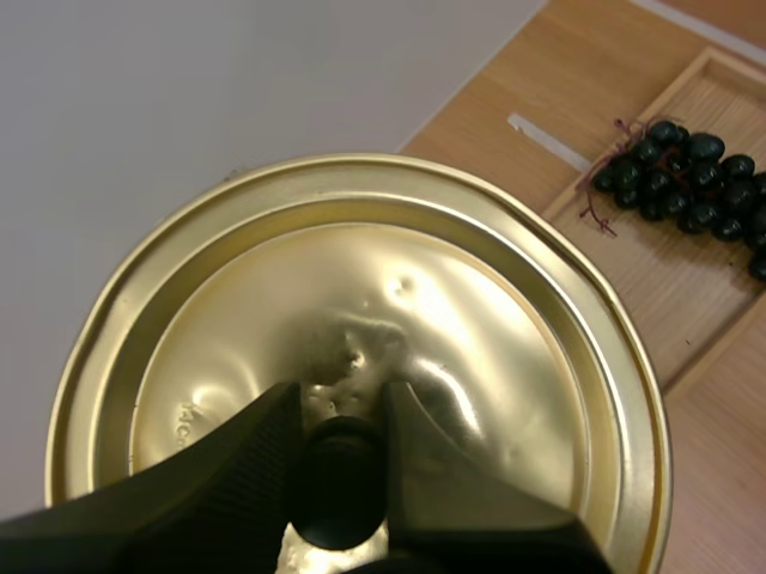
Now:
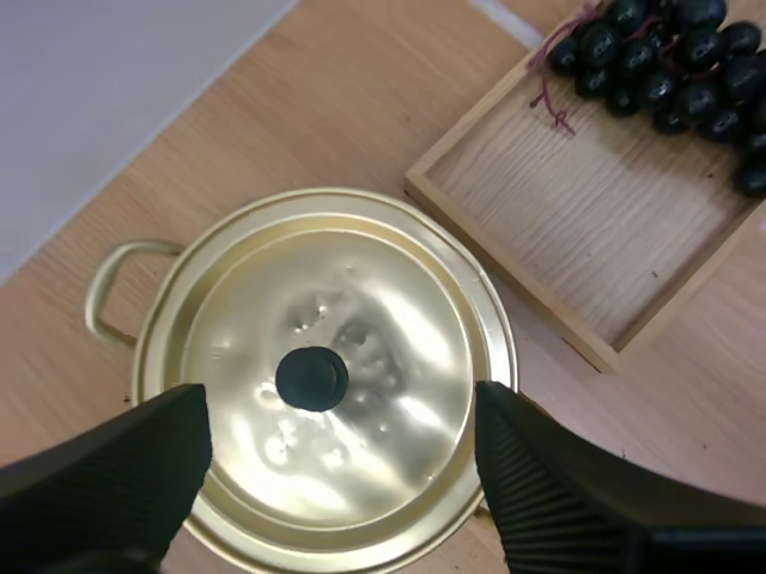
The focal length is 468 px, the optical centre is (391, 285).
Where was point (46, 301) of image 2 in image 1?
hidden
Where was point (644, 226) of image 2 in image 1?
[677, 304]
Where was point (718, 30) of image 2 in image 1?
[719, 161]
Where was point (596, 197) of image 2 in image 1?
[636, 282]
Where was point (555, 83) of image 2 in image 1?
[599, 197]
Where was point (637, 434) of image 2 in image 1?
[681, 471]
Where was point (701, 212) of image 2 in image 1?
[725, 292]
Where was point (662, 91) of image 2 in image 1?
[679, 205]
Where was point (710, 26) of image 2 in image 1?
[711, 160]
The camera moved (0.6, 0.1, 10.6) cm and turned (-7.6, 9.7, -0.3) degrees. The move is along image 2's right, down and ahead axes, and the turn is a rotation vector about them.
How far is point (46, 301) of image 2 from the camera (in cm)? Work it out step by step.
Match in image 1: hidden, so can't triangulate
Depth ≈ 29.4 cm
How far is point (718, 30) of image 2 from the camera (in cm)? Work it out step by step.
Match in image 1: (719, 161)
Lens distortion: small
Without the rotation = (719, 161) rotated by (7.6, -9.7, 0.3) degrees = (624, 109)
Disparity in x = 624 − 718 = -94 px
Pixels from centre = 624 − 391 = 233 px
Depth = (focal length × move right − pixels from centre × move ahead) / disparity = (468 × 0.6 − 233 × 10.6) / (-94) = (280.8 − 2469.8) / (-94) = -2189 / (-94) = 23.3 cm
